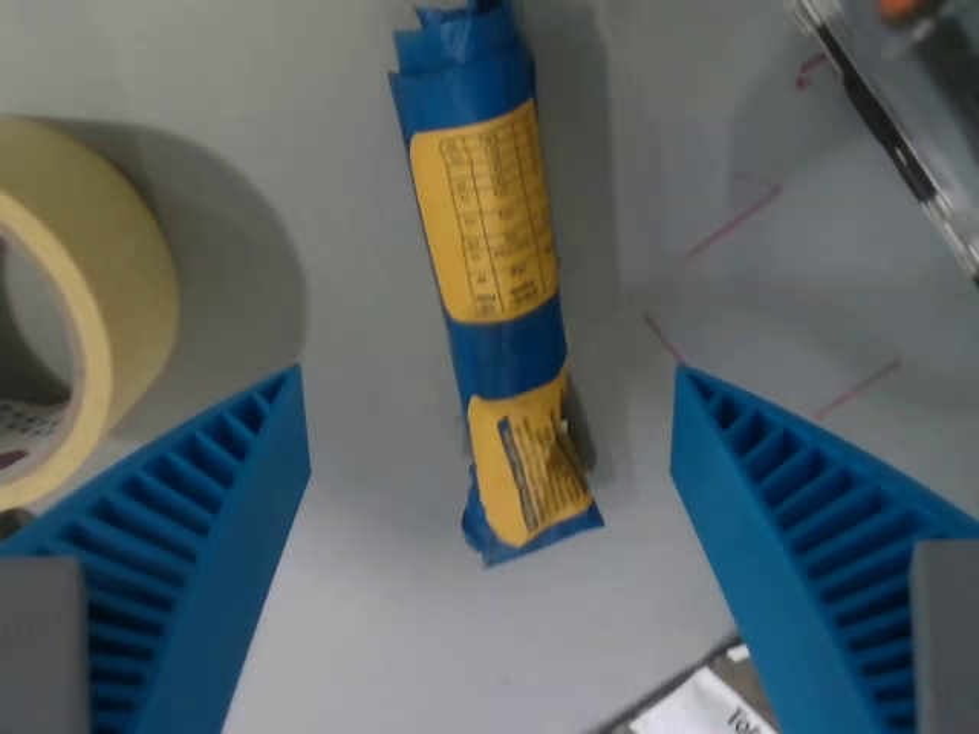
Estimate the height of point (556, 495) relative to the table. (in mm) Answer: Its height is 28 millimeters.
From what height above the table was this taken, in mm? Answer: It's 254 millimeters up.
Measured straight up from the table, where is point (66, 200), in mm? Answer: Its height is 30 millimeters.
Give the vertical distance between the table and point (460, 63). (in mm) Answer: It's 34 millimeters up.
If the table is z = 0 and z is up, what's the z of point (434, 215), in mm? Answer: Its height is 27 millimeters.
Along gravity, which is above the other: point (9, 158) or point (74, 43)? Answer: It's point (9, 158).
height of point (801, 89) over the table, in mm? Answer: Its height is 0 millimeters.
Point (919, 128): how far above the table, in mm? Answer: Its height is 17 millimeters.
